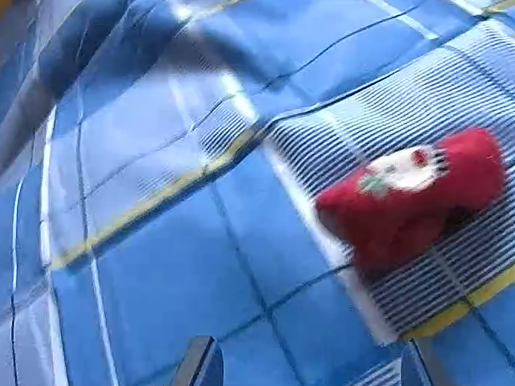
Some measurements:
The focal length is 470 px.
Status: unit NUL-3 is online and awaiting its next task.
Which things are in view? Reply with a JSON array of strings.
["red bundled cloth item with a white design", "blue plaid fabric", "gripper fingertips"]
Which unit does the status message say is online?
The unit that is online is NUL-3.
What is the depth value of the red sock at (416,191)?
18.1 centimeters
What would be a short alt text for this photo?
Red item on blue plaid fabric
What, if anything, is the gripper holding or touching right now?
Nothing, it's empty
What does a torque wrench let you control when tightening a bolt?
It lets you control how much turning force is applied to the bolt.
